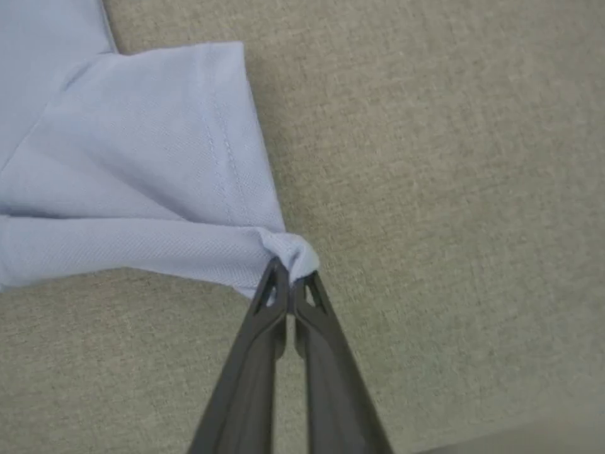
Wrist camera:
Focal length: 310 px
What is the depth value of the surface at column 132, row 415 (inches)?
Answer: 5.5 inches.
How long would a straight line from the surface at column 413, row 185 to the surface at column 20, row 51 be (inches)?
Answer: 7.8 inches.
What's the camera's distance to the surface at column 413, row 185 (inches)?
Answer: 5.6 inches.
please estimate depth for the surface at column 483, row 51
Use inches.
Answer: 5.9 inches.
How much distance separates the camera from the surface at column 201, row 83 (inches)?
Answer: 5.1 inches.
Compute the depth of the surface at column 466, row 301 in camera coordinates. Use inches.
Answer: 5.5 inches.
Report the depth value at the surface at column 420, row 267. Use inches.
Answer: 5.5 inches.
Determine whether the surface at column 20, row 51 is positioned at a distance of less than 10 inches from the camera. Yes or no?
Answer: Yes.
